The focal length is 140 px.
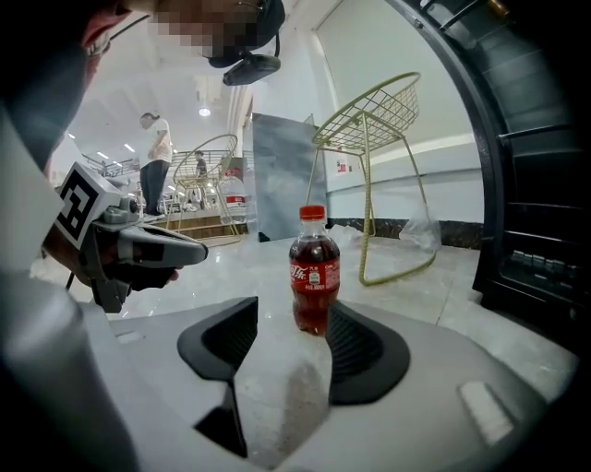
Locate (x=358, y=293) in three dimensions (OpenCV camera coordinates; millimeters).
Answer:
(125, 123, 238)

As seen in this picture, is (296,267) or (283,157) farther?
(283,157)

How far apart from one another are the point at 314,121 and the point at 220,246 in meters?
1.196

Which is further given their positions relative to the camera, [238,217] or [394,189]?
[238,217]

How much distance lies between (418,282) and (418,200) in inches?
18.39

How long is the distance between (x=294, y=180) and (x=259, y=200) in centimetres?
26.6

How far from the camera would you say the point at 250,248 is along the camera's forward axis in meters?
0.676

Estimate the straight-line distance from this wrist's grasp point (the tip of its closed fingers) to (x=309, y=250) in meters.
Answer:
0.055

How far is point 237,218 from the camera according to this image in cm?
123.8

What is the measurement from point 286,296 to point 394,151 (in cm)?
99.9

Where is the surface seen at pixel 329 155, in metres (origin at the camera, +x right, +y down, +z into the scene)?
(0.269, -0.555, 0.952)

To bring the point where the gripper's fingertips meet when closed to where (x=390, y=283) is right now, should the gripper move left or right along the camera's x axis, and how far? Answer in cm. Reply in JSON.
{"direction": "right", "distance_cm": 21.3}

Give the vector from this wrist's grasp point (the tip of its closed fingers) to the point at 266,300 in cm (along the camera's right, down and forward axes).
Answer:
(-4.4, 8.2, 13.9)

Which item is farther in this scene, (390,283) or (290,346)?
(390,283)

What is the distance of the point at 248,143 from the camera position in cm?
81.4

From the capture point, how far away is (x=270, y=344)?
0.142 meters

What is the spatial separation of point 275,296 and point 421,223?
54.6 cm

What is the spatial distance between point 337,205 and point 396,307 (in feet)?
2.783

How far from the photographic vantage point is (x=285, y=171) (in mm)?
834

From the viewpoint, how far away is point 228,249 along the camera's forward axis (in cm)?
69.0

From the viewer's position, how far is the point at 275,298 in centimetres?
25.0

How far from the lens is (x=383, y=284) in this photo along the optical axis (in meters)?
0.252

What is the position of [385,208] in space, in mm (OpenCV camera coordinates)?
(485, -109, 650)

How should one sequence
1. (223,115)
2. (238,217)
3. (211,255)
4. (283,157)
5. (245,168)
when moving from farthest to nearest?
(223,115)
(238,217)
(245,168)
(283,157)
(211,255)

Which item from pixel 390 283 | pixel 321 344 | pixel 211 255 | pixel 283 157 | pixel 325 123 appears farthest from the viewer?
pixel 283 157

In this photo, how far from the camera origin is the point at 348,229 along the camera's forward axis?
52.4 centimetres

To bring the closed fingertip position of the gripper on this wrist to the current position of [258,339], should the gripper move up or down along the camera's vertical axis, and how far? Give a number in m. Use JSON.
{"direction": "down", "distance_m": 0.090}
